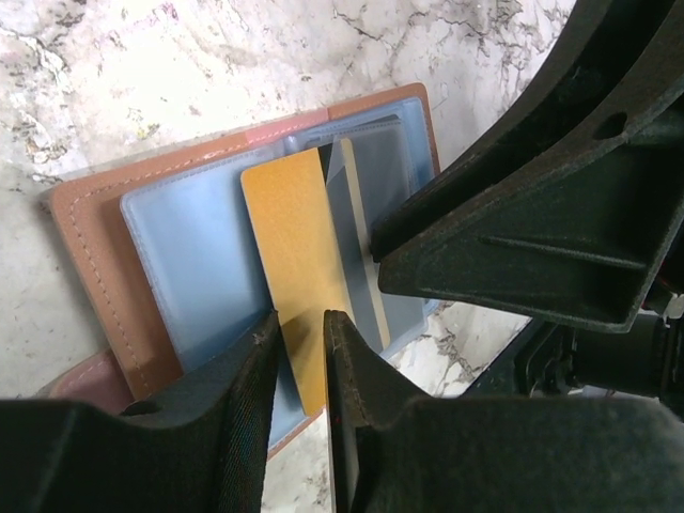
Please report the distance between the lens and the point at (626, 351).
approximately 33.8 cm
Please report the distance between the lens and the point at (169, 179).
approximately 12.1 cm
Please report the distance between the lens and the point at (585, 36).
approximately 15.7 cm
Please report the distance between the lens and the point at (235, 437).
approximately 6.7 cm
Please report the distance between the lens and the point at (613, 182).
approximately 13.9 cm
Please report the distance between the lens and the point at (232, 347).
approximately 10.7 cm
